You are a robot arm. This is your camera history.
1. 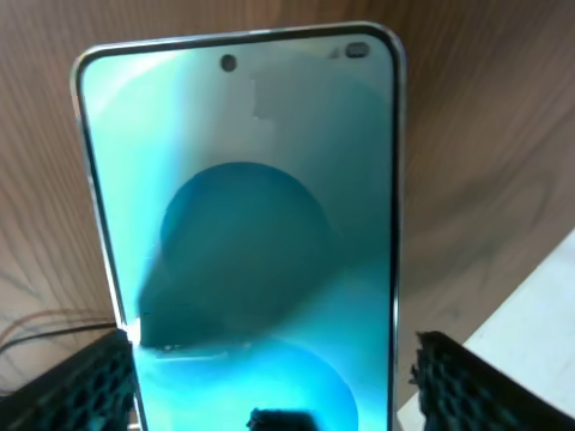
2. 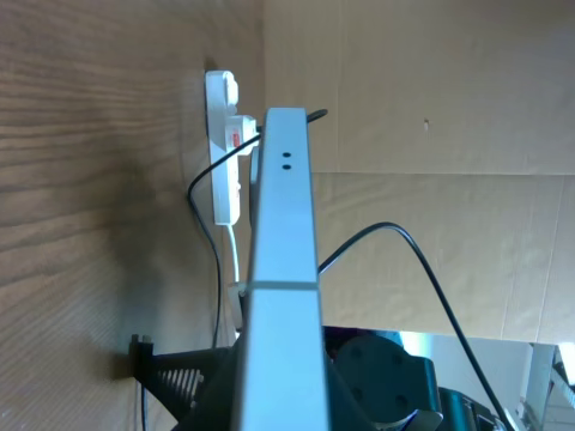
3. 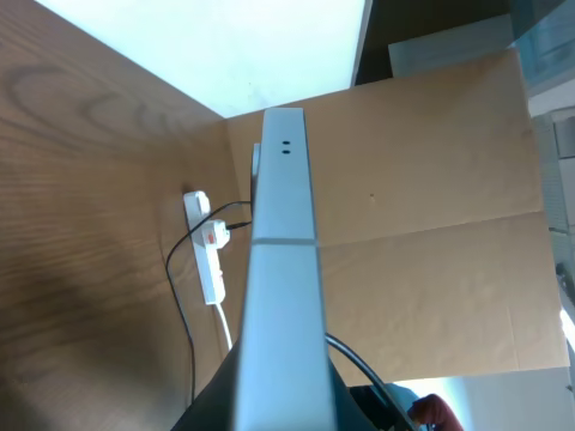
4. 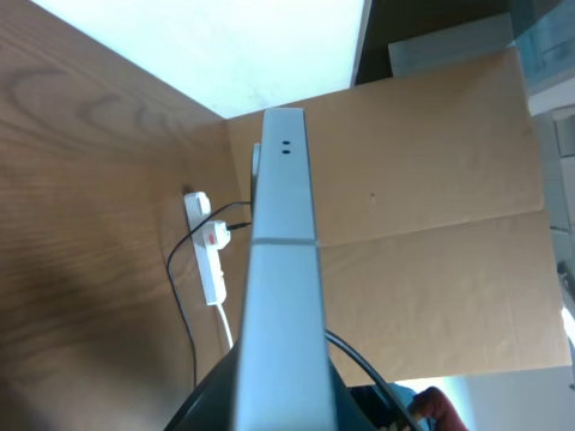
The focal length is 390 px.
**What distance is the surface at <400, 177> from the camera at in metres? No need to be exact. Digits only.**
1.04

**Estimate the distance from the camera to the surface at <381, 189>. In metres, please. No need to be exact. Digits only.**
1.06

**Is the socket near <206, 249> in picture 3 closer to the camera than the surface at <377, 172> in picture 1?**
No

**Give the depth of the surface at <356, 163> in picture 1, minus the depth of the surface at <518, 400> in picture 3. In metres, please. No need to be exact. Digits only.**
-3.33

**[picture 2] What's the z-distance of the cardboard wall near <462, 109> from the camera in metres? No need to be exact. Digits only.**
0.85

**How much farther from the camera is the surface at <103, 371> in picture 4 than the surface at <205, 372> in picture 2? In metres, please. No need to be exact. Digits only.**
0.09

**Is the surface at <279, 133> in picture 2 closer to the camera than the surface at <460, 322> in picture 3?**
Yes

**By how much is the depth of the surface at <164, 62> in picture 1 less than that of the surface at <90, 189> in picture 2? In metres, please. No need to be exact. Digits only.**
0.19

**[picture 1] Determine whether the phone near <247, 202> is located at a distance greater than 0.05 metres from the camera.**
Yes

